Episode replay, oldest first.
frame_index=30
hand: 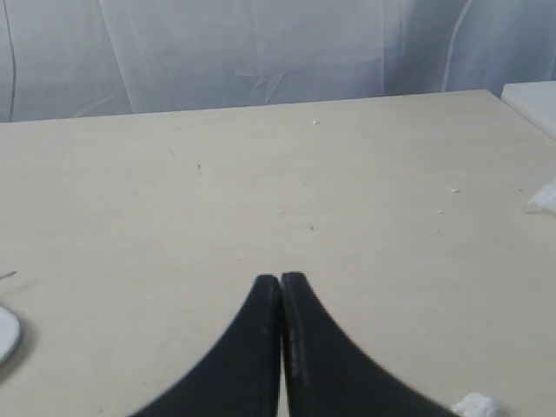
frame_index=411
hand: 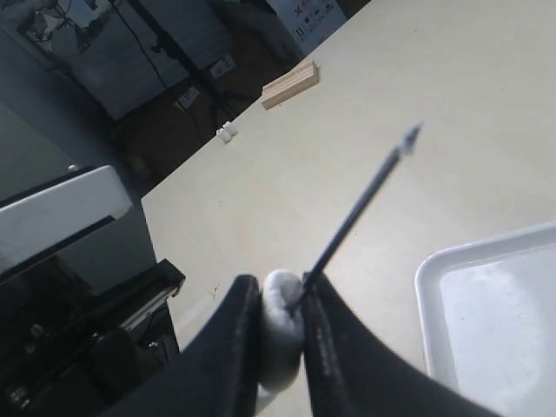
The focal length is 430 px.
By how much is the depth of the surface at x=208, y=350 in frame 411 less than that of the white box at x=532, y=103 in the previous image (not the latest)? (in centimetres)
51.6 cm.
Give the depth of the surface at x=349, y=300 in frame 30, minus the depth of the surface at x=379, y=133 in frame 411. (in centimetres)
-22.0 cm.
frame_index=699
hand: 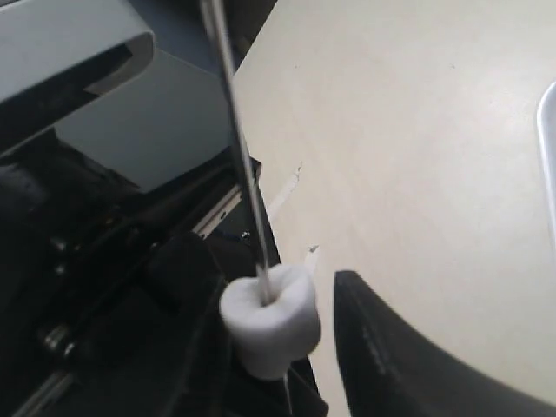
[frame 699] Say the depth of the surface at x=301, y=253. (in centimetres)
42.1 cm.
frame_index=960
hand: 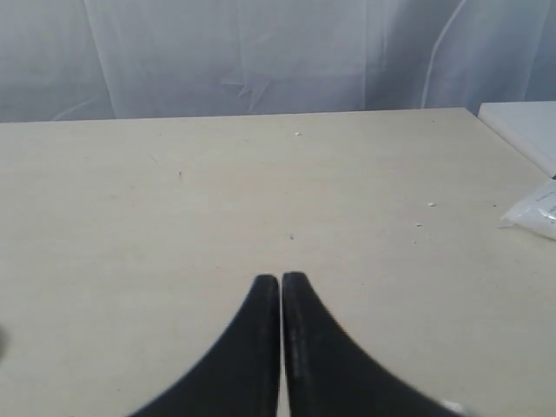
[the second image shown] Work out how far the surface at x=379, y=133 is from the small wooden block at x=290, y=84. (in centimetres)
25.9 cm.
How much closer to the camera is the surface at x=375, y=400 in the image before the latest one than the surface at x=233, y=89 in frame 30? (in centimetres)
72.3 cm.
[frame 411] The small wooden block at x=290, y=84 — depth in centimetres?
76.3 cm.
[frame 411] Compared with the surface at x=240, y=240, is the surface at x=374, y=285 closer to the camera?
Yes.
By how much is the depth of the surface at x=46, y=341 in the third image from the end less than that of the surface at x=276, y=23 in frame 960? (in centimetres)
54.1 cm.
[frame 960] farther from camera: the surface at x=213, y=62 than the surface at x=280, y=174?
Yes.
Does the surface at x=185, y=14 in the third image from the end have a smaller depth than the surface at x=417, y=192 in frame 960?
No.
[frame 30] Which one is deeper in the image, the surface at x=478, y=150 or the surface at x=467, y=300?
The surface at x=478, y=150.
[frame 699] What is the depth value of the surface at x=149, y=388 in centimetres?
6.8 cm.
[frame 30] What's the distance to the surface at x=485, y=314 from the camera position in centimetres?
32.0 cm.
